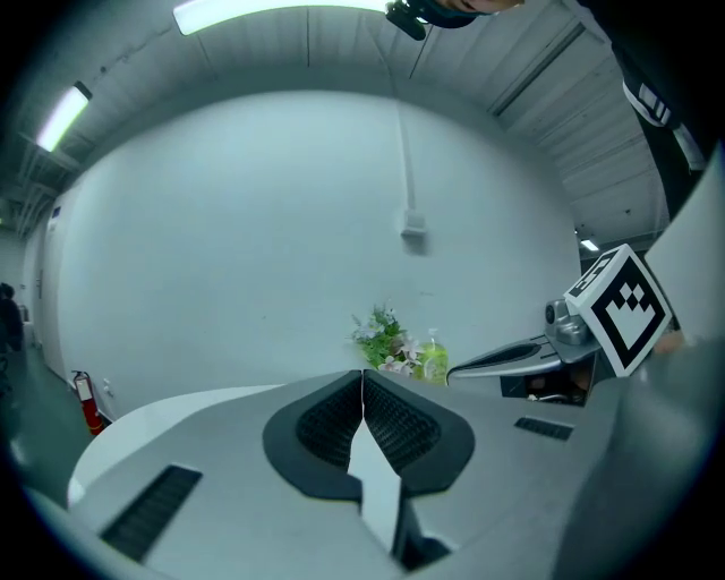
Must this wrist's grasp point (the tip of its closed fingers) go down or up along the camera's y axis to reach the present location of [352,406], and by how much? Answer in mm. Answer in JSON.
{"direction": "down", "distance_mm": 18}

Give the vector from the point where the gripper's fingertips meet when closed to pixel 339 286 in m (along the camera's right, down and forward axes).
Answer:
(-0.086, -0.053, 0.488)

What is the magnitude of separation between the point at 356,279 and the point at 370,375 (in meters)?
0.52

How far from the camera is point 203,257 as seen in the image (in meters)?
0.52

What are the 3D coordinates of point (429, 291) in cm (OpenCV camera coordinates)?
(27.1, 2.3, 65.3)

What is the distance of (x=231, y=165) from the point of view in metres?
0.55

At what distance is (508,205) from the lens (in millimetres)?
776

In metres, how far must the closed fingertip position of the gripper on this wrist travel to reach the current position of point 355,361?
0.53

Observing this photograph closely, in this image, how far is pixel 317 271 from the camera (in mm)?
589

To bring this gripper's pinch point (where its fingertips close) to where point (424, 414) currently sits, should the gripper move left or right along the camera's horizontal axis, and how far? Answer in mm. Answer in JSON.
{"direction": "right", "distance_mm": 17}

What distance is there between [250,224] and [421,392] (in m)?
0.71

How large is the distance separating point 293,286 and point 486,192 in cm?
106.8

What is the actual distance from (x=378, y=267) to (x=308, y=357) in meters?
0.41

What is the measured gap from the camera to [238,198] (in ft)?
1.82

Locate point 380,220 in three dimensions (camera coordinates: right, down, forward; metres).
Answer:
(0.072, -0.254, 0.637)

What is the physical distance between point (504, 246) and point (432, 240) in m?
0.47

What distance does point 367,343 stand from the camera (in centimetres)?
50.0

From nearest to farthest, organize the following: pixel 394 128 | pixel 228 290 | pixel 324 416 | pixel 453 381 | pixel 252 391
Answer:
pixel 324 416 < pixel 453 381 < pixel 252 391 < pixel 228 290 < pixel 394 128

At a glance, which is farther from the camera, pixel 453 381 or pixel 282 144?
pixel 282 144

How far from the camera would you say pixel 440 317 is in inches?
25.76

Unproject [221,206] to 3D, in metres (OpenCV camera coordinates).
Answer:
(-0.563, -0.319, 0.541)

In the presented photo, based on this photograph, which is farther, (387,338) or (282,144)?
(282,144)

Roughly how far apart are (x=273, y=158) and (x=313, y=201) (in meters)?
0.30

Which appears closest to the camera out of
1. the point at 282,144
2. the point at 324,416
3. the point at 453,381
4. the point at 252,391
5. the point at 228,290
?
the point at 324,416

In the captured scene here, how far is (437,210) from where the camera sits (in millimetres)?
684

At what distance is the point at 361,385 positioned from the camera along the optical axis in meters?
0.10

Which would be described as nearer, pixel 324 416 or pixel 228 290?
pixel 324 416
